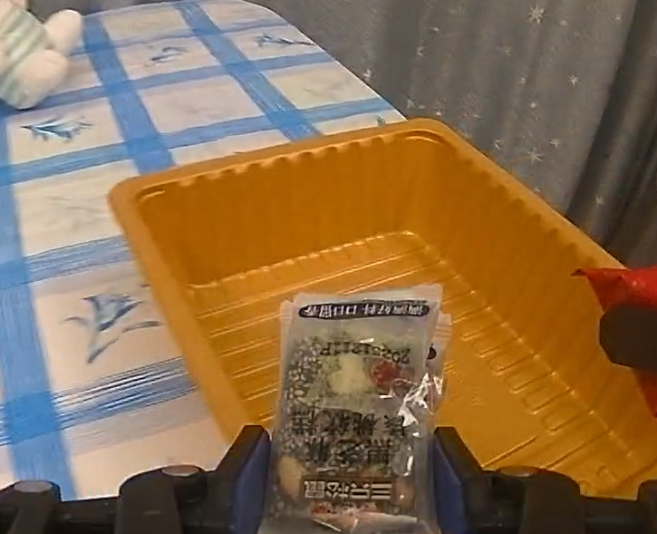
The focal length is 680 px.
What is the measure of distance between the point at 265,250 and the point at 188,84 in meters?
0.25

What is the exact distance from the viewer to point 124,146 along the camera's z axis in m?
0.48

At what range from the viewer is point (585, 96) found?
1.12m

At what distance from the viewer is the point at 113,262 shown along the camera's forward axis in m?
0.39

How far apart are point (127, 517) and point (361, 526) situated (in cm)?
6.2

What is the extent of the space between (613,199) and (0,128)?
1280 millimetres

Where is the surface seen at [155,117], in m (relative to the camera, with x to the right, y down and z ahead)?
(-0.138, -0.119, 0.518)

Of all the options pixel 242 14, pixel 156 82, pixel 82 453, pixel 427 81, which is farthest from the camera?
pixel 427 81

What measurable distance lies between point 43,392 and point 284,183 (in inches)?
6.78

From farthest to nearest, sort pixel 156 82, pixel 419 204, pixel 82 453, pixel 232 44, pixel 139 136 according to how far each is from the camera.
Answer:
pixel 232 44, pixel 156 82, pixel 139 136, pixel 419 204, pixel 82 453

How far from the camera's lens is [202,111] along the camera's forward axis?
20.82 inches

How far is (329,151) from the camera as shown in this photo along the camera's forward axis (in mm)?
385

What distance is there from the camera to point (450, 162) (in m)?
0.40

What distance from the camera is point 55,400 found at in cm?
30.6

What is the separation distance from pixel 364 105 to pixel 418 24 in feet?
1.85

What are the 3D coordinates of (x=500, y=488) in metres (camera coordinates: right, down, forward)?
(0.027, 0.035, 0.101)

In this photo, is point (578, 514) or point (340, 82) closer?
point (578, 514)

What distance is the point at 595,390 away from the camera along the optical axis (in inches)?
12.72

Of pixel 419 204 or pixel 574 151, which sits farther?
pixel 574 151

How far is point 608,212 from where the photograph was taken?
1433 millimetres

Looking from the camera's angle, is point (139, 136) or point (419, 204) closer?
point (419, 204)

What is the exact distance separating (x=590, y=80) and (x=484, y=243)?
0.87m

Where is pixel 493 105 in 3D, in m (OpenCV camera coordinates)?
(0.294, -0.290, 1.168)
